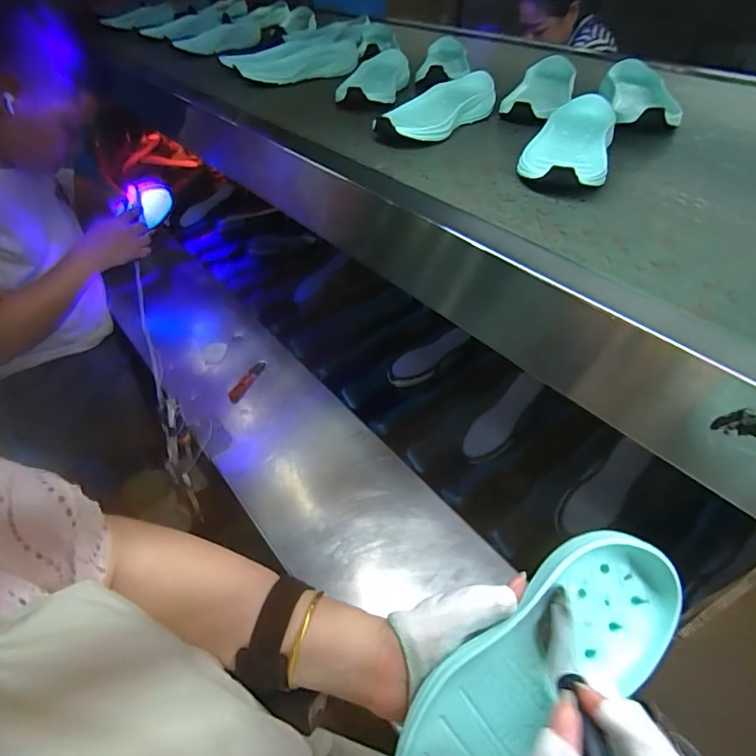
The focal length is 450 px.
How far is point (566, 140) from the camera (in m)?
0.499
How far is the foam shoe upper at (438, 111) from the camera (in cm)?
61.2
